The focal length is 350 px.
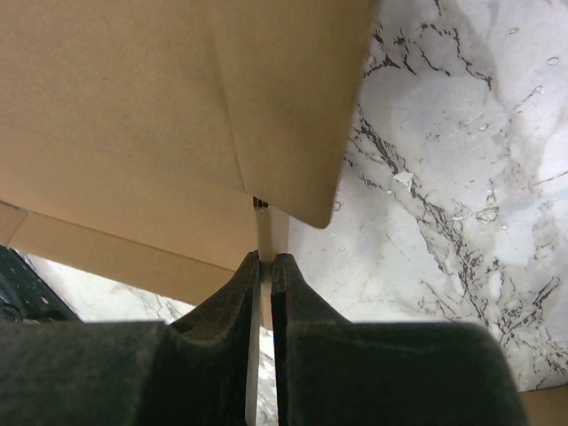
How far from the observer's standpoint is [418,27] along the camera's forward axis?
0.437ft

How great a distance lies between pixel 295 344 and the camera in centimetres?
3.4

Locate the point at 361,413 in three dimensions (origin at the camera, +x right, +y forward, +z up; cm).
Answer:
(0.6, 2.9, -1.7)

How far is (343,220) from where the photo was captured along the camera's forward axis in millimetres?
188

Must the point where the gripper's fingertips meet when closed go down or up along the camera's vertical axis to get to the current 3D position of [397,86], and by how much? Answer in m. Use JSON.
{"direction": "up", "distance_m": 0.072}

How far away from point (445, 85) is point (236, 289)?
116 mm

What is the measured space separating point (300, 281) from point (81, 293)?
26.6 centimetres

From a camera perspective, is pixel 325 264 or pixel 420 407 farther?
pixel 325 264

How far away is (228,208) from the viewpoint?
0.620ft

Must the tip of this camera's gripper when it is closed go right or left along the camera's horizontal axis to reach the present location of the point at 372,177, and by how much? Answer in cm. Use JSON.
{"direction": "right", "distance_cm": 4.9}

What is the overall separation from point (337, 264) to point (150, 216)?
0.385 ft

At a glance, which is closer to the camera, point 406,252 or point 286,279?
point 286,279

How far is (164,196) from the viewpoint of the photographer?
0.197 metres

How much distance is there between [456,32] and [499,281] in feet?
0.414

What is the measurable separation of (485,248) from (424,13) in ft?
0.374

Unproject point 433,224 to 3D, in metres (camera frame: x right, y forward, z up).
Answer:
(0.075, 0.176, -0.005)

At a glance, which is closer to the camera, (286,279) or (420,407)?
(420,407)

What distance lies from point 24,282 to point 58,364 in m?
0.359

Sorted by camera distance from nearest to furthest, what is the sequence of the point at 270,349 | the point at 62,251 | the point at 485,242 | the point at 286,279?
the point at 286,279 < the point at 485,242 < the point at 62,251 < the point at 270,349

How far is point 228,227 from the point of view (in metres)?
0.201

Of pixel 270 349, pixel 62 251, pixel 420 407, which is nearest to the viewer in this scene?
pixel 420 407

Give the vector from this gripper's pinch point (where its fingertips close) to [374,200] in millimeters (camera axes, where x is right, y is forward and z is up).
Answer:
(52, 28, 26)

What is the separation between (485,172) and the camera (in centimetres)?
15.5

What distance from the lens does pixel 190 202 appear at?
0.638 ft

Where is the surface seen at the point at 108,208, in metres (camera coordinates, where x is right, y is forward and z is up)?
(-0.112, 0.221, 0.004)

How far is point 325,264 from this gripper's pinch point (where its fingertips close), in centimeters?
6.8

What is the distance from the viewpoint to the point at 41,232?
0.247m
